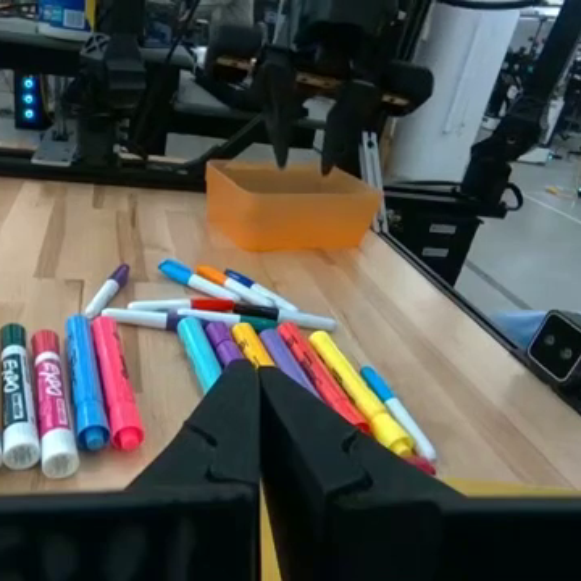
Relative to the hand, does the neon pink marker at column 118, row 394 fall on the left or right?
left
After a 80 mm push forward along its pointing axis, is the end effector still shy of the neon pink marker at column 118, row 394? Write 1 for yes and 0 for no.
1
